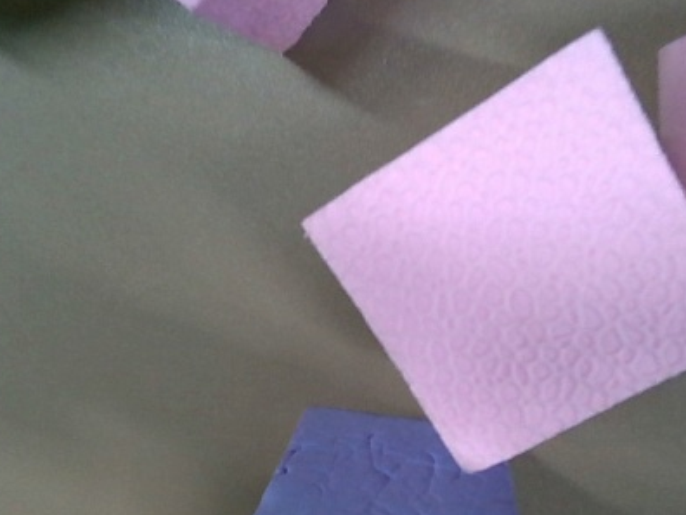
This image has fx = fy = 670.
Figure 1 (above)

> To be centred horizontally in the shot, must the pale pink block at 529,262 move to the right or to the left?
left
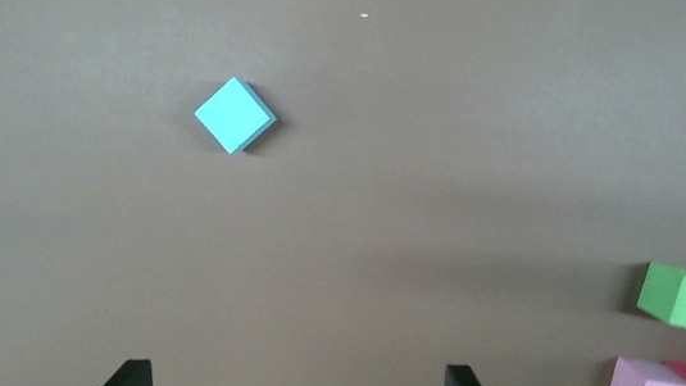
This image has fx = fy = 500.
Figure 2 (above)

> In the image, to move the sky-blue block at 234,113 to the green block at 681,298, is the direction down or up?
down
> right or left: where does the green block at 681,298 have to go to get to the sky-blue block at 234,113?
left
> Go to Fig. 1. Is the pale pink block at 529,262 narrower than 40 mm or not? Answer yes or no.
no
